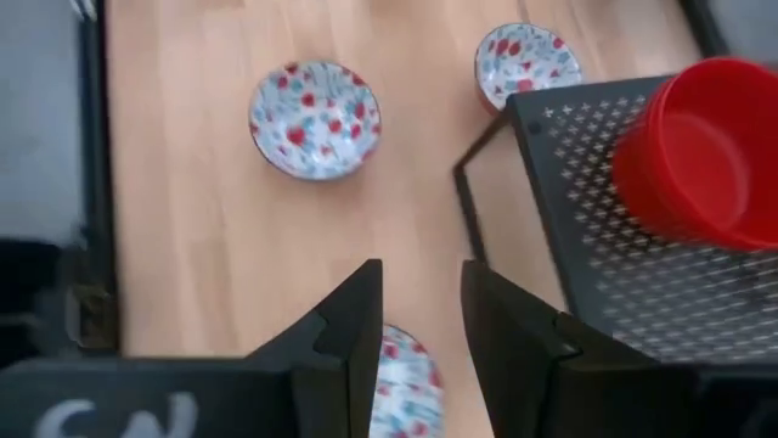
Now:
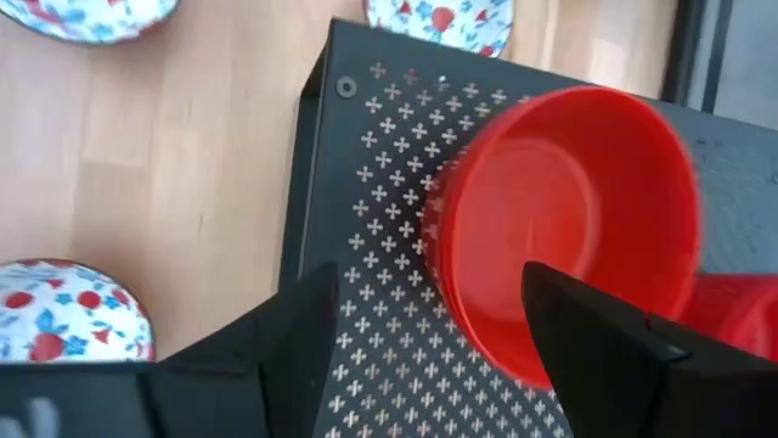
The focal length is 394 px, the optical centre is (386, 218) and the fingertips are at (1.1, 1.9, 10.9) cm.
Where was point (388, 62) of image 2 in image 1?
[551, 105]
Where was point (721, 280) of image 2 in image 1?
out of view
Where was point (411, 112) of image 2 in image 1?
[576, 129]
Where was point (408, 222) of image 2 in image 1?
[606, 196]
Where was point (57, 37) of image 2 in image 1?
[318, 179]
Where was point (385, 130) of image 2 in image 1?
[567, 144]
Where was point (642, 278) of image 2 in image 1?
out of view
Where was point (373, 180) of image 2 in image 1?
[573, 176]
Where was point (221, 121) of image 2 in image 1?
[408, 206]
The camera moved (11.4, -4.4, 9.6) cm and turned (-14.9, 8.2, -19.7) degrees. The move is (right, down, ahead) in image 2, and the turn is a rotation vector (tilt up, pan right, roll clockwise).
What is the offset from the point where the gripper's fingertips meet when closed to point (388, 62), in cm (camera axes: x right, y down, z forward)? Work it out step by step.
In image 1: (551, 105)
Lens distortion: small
With the camera's turn undone = (551, 105) rotated by (14.9, -8.2, 19.7) degrees = (547, 53)
Disparity in x = 547 - 388 = 159 px
Pixels from centre = 547 - 386 = 161 px
Depth = (focal length * move right - pixels from centre * move ahead) / disparity = (394 * 11.4 - 161 * 9.6) / 159 = (4491.6 - 1545.6) / 159 = 2946 / 159 = 18.5 cm
Right of the camera = (x - centre x) * depth / focal length = (388 - 386) * 18.5 / 394 = 0.1 cm
Down from the camera = (y - centre y) * depth / focal length = (62 - 218) * 18.5 / 394 = -7.3 cm
From the fingertips = (right, down, depth) - fingertips = (0.1, -7.3, 18.5) - (1.1, 1.9, 10.9) = (-1.0, -9.2, 7.6) cm
Would the fingertips close on that exact spot? no
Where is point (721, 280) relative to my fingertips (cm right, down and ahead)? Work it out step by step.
In image 1: out of view, so can't triangulate
Depth by eye ~ 23.4 cm
Right of the camera ~ 20.2 cm
Down from the camera ~ 3.7 cm
From the fingertips = (right, down, depth) - fingertips = (20.2, 3.7, 23.4) - (1.1, 1.9, 10.9) = (19.1, 1.8, 12.5) cm
Would the fingertips close on that exact spot? no
